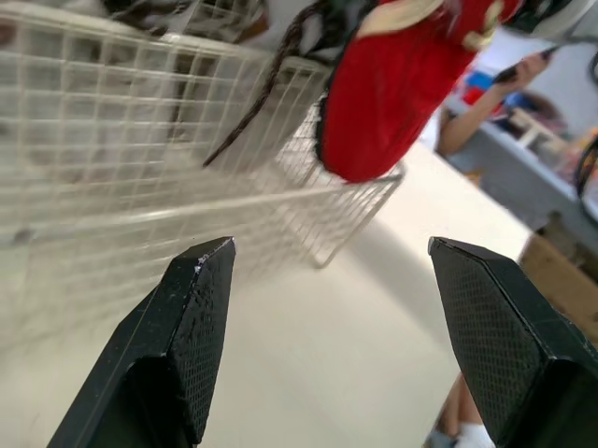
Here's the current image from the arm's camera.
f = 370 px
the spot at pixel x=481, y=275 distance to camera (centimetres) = 7.4
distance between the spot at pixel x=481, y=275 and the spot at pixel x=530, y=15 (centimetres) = 24.2
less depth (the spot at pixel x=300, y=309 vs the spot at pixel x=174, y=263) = spot at pixel x=174, y=263
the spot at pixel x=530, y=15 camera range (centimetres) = 23.4
